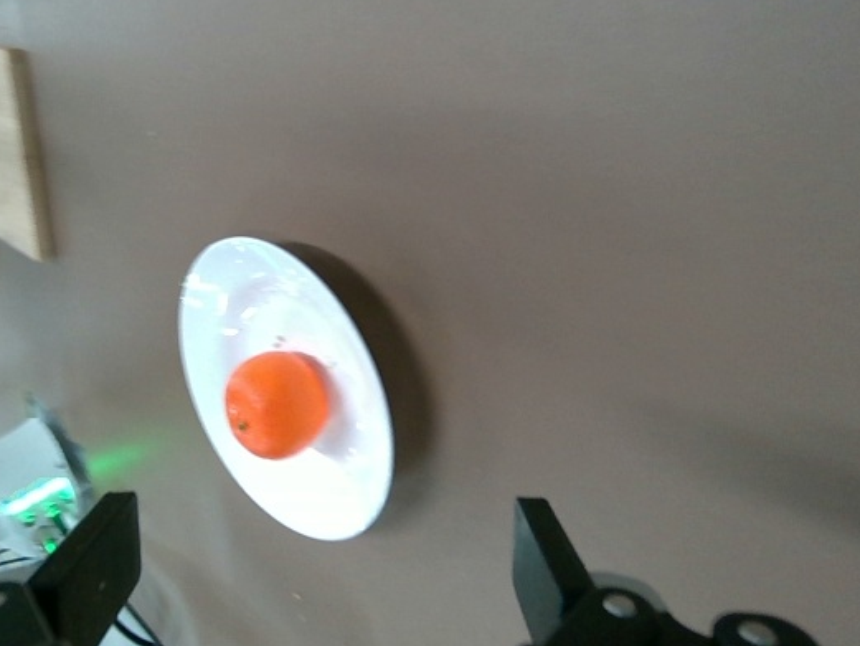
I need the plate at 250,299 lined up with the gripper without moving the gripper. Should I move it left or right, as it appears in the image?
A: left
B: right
B
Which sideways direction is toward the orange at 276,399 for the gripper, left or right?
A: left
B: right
A
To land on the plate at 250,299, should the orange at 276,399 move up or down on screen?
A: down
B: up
B
